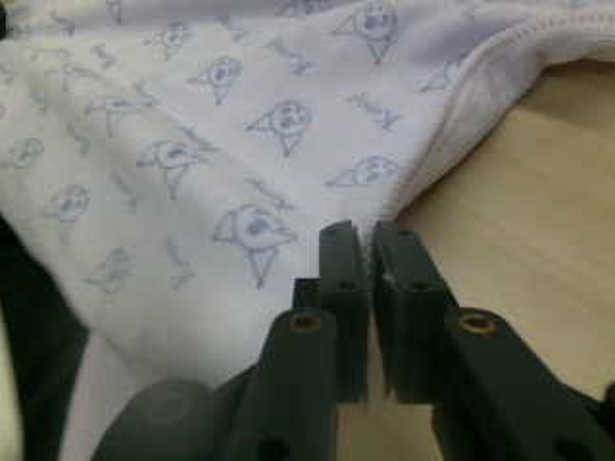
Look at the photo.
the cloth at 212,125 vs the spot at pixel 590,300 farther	cloth at 212,125
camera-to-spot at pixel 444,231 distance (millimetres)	165
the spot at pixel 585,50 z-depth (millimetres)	169
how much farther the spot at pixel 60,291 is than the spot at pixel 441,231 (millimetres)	96
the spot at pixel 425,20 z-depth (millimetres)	191
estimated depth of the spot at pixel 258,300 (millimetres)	130
